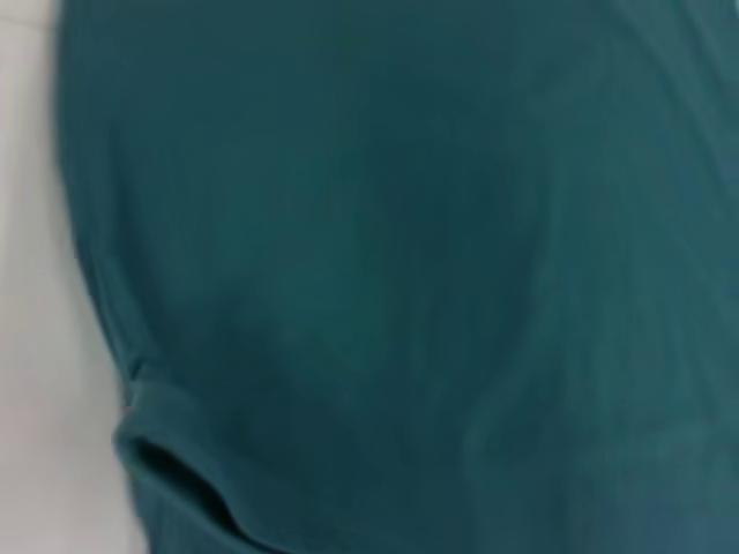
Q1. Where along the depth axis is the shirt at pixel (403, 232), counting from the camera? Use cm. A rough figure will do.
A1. Around 35 centimetres

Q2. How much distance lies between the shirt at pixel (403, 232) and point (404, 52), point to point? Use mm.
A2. Around 111 millimetres

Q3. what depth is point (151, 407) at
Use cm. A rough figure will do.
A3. Around 26 centimetres

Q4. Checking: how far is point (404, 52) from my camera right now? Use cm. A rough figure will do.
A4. Around 39 centimetres

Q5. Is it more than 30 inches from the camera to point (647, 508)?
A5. No

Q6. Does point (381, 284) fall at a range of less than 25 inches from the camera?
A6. Yes

